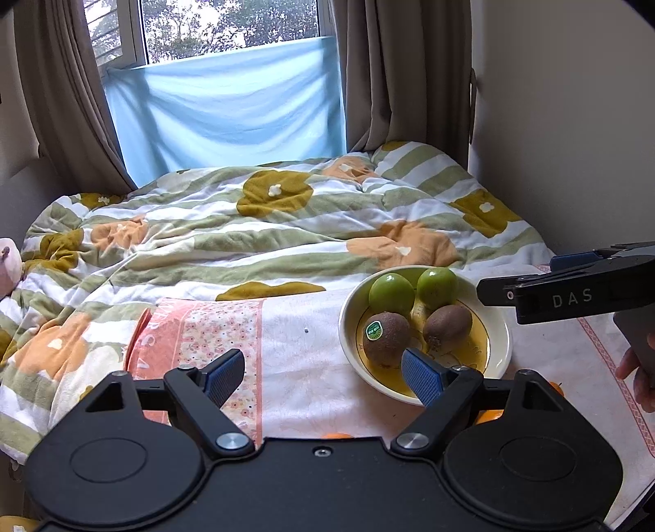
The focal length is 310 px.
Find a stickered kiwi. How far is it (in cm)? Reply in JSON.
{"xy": [387, 337], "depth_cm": 29.8}
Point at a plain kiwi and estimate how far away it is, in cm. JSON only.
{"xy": [447, 325], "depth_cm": 30.5}
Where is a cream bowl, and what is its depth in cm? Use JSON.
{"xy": [497, 348], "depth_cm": 30.2}
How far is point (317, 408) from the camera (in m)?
0.29
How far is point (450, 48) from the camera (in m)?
0.97
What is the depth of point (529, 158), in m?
0.91
